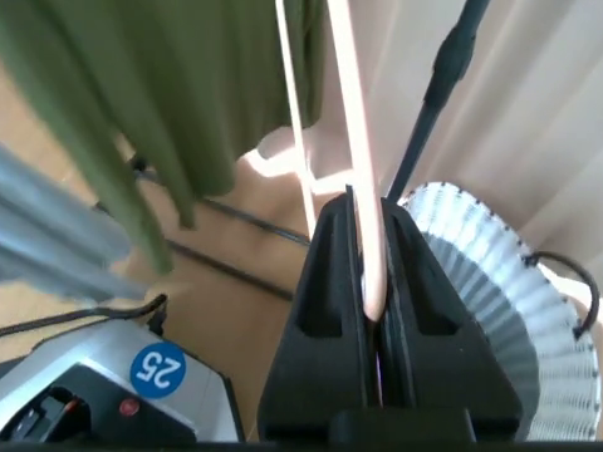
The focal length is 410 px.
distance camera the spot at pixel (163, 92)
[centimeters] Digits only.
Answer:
49.9
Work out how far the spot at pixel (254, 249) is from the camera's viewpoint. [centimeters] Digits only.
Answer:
110.8
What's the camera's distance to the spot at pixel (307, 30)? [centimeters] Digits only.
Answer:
58.8
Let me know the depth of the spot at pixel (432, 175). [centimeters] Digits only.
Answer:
97.9
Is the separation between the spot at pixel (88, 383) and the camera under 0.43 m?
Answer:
nope
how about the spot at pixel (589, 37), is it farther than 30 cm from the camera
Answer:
yep
